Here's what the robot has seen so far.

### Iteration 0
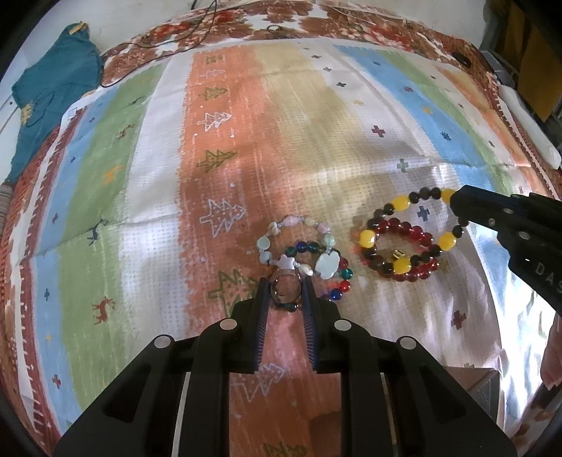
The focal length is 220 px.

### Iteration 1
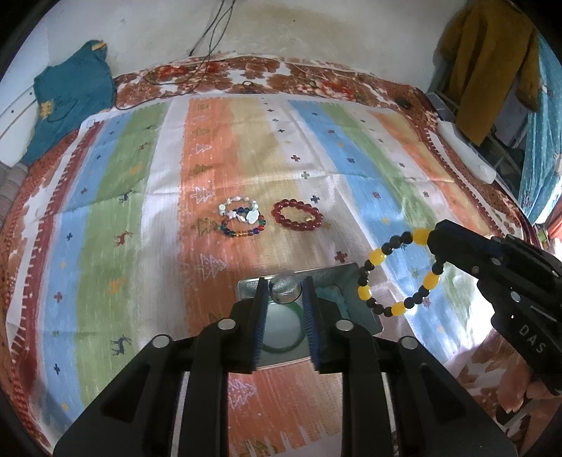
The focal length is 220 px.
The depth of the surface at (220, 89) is 595 mm.
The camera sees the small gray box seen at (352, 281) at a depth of 246 mm.
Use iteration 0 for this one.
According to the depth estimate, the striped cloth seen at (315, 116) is 231 mm from the camera.
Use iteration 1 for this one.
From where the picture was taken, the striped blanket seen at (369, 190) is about 418 mm away.
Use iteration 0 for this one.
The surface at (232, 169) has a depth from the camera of 200 mm.
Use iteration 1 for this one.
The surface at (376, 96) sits 779 mm from the camera.
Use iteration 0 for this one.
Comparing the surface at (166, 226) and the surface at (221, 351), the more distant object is the surface at (166, 226).
